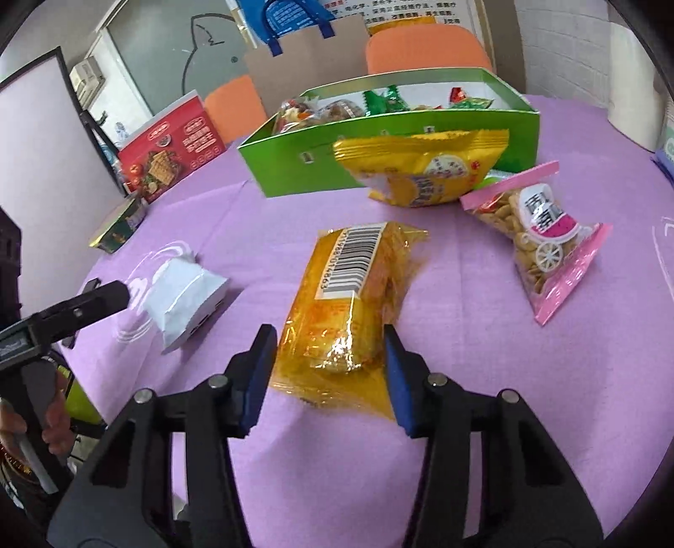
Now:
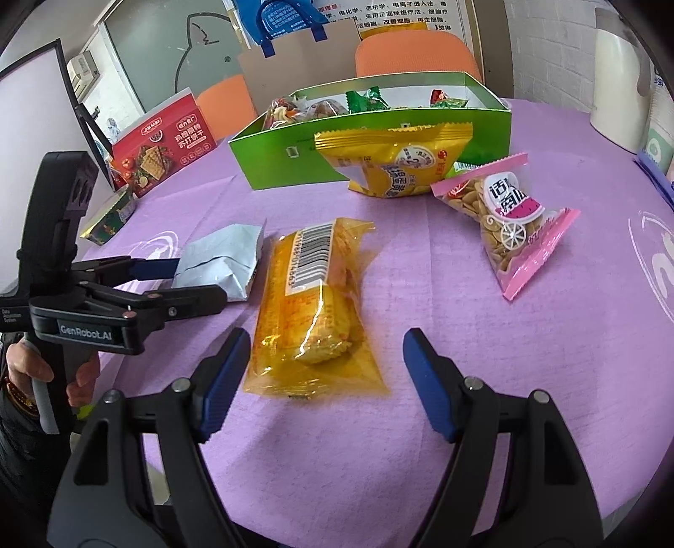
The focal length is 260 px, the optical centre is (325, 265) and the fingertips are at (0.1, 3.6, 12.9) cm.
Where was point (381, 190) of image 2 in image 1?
[405, 200]
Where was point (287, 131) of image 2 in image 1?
[301, 136]
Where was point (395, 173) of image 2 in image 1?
[422, 183]
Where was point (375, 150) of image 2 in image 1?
[402, 160]
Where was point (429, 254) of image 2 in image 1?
[459, 273]
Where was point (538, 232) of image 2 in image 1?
[573, 251]
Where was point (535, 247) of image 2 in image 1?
[568, 266]
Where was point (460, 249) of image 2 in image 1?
[490, 267]
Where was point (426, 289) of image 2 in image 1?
[456, 313]
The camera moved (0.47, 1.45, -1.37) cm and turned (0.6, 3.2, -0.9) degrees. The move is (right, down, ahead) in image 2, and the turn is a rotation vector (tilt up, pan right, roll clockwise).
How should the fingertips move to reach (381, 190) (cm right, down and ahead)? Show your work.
Match in image 1: (405, 200)
Lens distortion: small
Corrected for the turn = (405, 200) rotated by (-0.6, -3.2, 0.9) degrees = (390, 205)
Parallax in y = 205 - 190 = 15 px
Pixels from centre = 205 - 265 = -60 px
Depth = (focal length × move down - pixels from centre × move ahead) / parallax = (260 × 1.45 - (-60) × (-1.37)) / 15 = (377 - 82.2) / 15 = 294.8 / 15 = 19.7 cm
Right of the camera ≈ 4.4 cm
Down from the camera ≈ -6.0 cm
From the fingertips = (right, down, depth) - fingertips = (4.4, -6.0, 19.7) - (0.1, 3.6, 12.9) = (4.3, -9.6, 6.8) cm
Would the fingertips close on that exact spot? no
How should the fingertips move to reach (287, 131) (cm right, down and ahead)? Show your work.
Match in image 1: (301, 136)
Lens distortion: too large to triangulate
Depth by eye ≈ 21.9 cm
Right of the camera ≈ -3.5 cm
Down from the camera ≈ -12.5 cm
From the fingertips = (right, down, depth) - fingertips = (-3.5, -12.5, 21.9) - (0.1, 3.6, 12.9) = (-3.6, -16.1, 9.0) cm
Would the fingertips close on that exact spot? no
